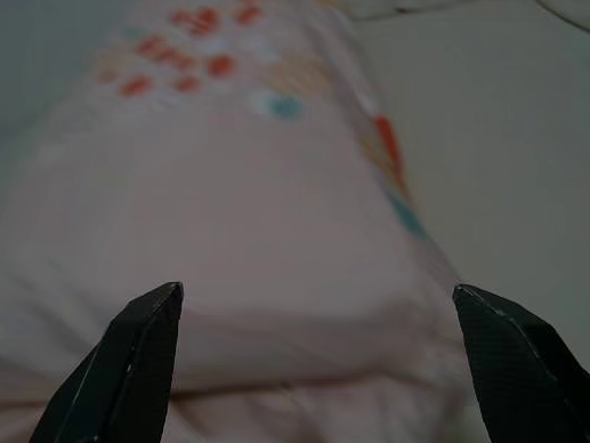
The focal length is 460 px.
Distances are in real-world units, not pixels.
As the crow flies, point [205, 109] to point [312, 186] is 10 centimeters.
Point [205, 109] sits 28 centimeters from the camera.
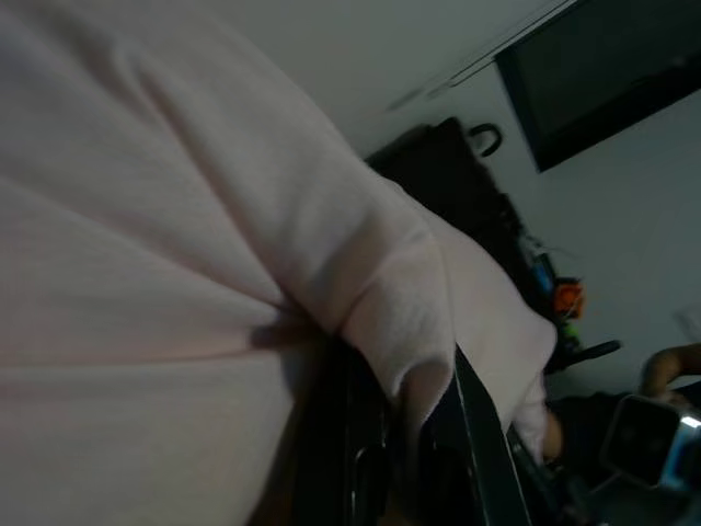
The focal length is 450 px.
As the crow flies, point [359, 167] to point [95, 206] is 5 centimeters.
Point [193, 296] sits 7 centimeters from the camera.
